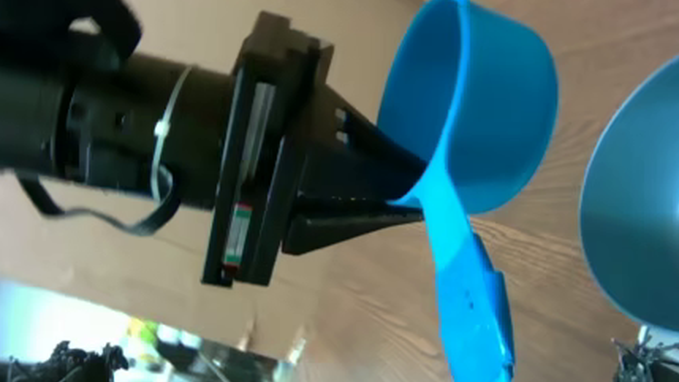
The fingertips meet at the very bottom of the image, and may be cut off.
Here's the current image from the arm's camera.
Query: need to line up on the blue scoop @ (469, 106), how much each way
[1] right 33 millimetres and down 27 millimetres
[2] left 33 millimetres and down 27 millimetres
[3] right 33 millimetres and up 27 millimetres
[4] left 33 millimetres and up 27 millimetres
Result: 3
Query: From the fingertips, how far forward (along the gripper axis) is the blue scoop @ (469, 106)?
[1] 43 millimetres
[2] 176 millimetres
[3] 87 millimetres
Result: 3
